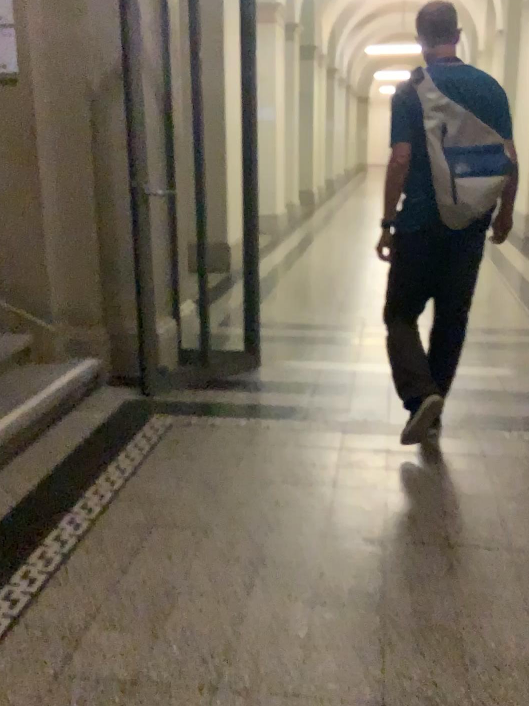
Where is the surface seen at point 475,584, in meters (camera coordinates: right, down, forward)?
(0.62, 0.68, 2.36)

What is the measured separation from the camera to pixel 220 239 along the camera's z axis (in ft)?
15.4

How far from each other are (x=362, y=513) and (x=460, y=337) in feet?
3.77

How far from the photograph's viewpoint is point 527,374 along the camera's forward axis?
4369 millimetres

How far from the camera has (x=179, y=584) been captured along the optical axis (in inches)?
93.6

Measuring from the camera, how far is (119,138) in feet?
14.0

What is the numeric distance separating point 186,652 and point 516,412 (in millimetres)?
2306

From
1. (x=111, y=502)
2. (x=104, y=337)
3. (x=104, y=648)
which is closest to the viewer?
(x=104, y=648)

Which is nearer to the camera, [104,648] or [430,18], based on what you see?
[104,648]

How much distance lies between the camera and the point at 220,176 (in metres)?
4.59

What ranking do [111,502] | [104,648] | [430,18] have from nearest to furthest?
1. [104,648]
2. [111,502]
3. [430,18]

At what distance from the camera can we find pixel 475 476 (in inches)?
123

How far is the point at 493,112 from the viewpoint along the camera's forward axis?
3.15 metres

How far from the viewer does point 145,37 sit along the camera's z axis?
4.21 m

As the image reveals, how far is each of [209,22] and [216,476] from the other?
259 centimetres

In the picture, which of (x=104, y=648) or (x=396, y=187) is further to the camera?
(x=396, y=187)

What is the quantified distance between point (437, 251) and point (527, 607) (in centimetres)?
156

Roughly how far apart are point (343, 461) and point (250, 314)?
166 centimetres

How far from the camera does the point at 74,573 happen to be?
245cm

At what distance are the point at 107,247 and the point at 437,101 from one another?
80.0 inches

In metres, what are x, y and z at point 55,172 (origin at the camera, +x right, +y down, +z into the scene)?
(-1.07, -0.93, 4.16)

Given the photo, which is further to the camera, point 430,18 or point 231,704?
point 430,18

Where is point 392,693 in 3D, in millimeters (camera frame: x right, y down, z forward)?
(304, 808, 1907)
